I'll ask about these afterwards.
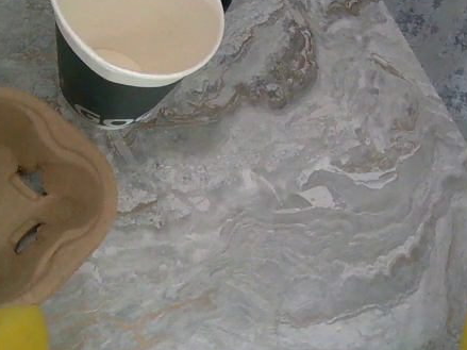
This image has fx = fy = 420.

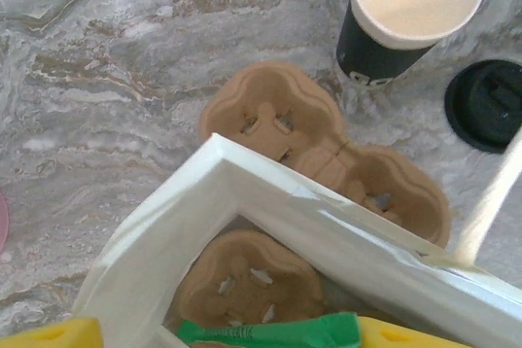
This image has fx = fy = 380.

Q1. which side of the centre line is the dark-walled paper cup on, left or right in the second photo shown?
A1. Right.

